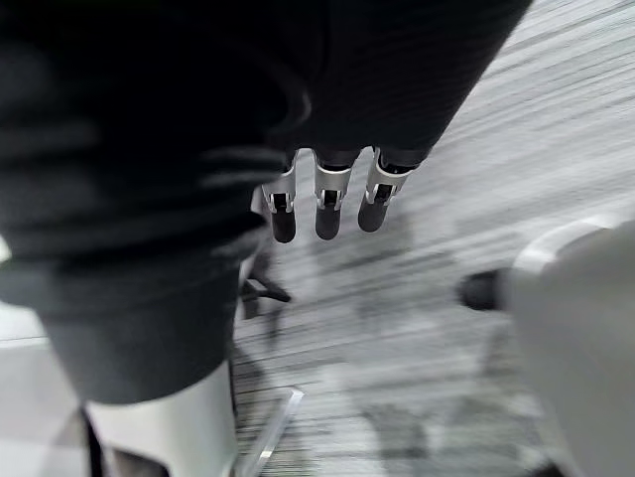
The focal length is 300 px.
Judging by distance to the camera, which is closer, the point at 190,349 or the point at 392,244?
the point at 190,349

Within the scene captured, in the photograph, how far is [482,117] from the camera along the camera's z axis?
1.770 feet

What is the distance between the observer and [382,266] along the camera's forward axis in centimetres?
58.7

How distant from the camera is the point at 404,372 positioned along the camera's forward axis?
1.811 feet

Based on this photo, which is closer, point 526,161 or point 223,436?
point 223,436

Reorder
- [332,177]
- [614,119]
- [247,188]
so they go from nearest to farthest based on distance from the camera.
[247,188] < [332,177] < [614,119]

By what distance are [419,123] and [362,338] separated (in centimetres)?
56.6

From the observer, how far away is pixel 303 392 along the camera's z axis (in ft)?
2.07

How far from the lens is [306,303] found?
64.8 centimetres

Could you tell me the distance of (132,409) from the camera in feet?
0.20

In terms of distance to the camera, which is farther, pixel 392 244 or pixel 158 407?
pixel 392 244

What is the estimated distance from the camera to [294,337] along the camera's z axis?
65.2cm

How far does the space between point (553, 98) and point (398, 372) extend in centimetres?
54.2

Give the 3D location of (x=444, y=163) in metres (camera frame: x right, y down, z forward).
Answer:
(0.251, -0.165, 0.558)

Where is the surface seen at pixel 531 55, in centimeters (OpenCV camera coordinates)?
(39.0, -34.6, 51.9)

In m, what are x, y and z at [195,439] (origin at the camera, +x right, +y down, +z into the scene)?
(-0.025, 0.041, 0.066)

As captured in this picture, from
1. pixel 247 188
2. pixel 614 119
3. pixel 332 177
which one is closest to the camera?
pixel 247 188

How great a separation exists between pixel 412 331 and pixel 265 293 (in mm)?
302

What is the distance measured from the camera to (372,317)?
585mm

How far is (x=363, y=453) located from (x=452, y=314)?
0.31 meters

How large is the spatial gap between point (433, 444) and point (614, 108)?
625 millimetres

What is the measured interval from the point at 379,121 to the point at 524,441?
607mm

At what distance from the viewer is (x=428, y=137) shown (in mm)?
75
